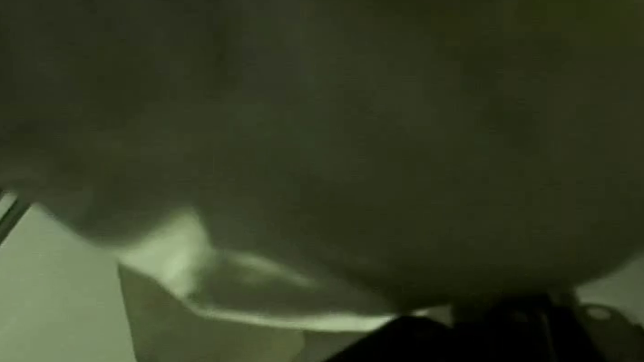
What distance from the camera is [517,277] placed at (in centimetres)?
13.2

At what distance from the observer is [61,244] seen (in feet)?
3.78

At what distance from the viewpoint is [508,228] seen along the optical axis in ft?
0.41

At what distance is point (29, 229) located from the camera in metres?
1.14

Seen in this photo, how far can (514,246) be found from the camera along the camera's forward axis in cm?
12.7
